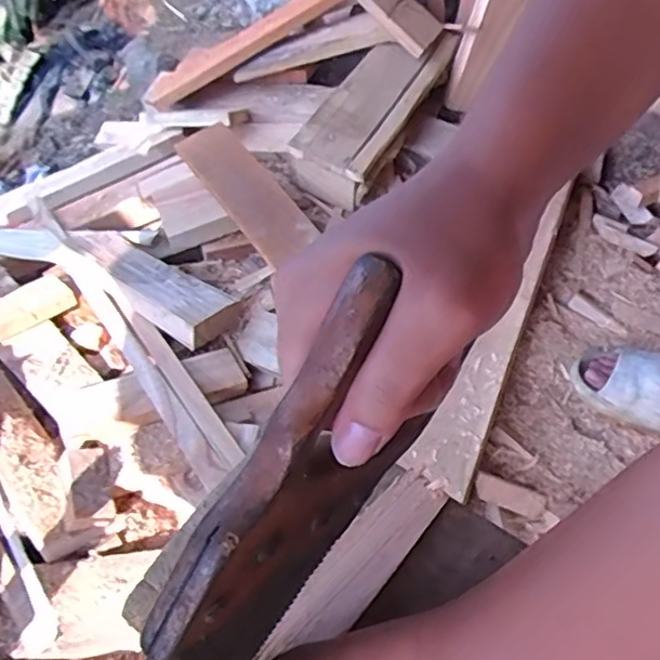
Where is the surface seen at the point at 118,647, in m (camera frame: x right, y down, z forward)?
(-0.273, 0.410, 0.836)

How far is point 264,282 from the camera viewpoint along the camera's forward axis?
1210 mm

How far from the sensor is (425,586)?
0.347m

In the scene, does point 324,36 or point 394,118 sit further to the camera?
point 324,36

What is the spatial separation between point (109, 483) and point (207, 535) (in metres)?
0.762

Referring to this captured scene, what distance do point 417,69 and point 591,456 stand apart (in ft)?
2.807

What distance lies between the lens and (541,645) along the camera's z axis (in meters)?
0.210

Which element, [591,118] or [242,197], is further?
[242,197]

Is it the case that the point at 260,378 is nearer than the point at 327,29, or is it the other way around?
the point at 260,378

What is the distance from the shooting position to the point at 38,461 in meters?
0.957

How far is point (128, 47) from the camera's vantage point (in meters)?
1.910

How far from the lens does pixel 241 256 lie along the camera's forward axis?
1.280 meters

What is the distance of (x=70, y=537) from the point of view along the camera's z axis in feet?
2.953

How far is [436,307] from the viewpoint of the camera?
0.214 m

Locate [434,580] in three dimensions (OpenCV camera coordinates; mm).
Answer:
(56, 135, 348)

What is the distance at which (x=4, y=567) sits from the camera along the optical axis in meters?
0.874

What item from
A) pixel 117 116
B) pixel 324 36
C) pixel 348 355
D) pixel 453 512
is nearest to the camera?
pixel 348 355

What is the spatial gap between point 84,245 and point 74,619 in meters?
0.674

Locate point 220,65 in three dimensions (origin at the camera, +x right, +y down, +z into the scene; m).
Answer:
(-0.256, -0.617, 1.511)

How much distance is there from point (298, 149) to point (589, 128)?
1031 mm

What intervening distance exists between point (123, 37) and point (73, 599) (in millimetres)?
1729

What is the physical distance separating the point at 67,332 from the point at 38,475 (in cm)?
33.1

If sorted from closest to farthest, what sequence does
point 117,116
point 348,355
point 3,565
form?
point 348,355
point 3,565
point 117,116
